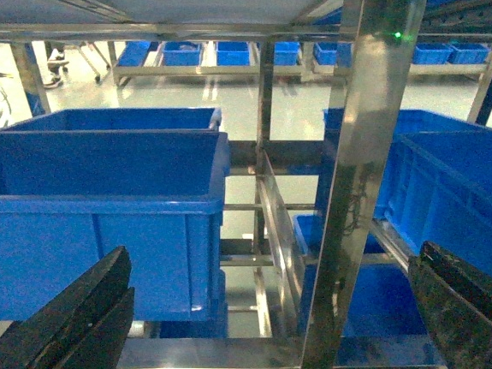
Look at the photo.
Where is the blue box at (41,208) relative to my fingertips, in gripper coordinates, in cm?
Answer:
The gripper should go 21.4 cm left, 14.1 cm down and 21.1 cm forward.
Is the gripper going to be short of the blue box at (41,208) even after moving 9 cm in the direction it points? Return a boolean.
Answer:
True
